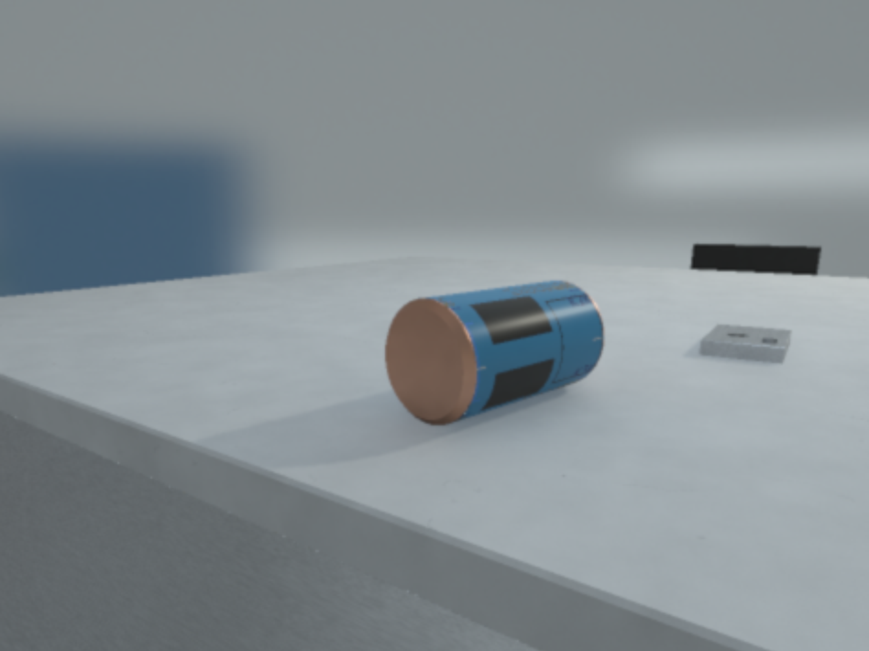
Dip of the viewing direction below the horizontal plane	10°
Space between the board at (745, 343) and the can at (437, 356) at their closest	0.145 meters
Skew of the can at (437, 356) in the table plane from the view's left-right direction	44°
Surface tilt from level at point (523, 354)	84°
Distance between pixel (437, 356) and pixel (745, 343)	0.280 meters
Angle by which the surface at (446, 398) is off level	89°
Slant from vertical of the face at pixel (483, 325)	40°
